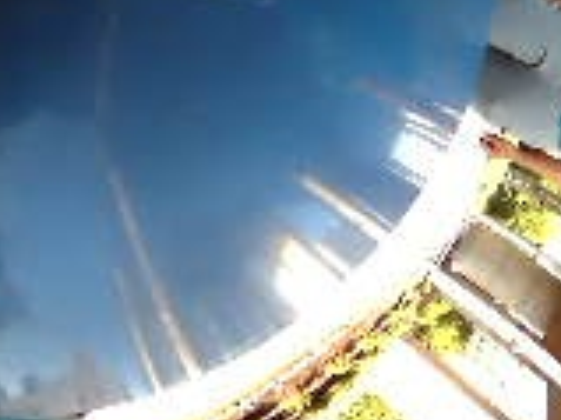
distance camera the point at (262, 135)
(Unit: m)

Roughly 0.14 m.

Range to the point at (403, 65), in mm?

Roughly 200 mm.

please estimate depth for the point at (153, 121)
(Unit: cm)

Roughly 10 cm.

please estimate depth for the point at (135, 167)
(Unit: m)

Roughly 0.10 m.

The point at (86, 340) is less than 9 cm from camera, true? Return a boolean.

False

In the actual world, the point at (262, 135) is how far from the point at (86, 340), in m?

Roughly 0.17 m.

